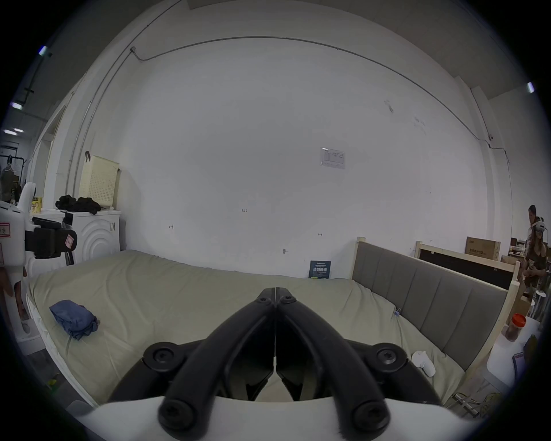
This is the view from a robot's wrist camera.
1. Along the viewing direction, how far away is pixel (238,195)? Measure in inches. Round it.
Its depth is about 49 in.
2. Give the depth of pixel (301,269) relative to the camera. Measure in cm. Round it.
I'd say 128 cm.
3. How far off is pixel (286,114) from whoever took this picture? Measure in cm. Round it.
It's roughly 120 cm from the lens.
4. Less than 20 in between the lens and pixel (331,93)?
No.
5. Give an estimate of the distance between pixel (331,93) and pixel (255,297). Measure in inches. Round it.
They're about 70 in apart.
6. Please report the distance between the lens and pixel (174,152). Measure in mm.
1208 mm, roughly.
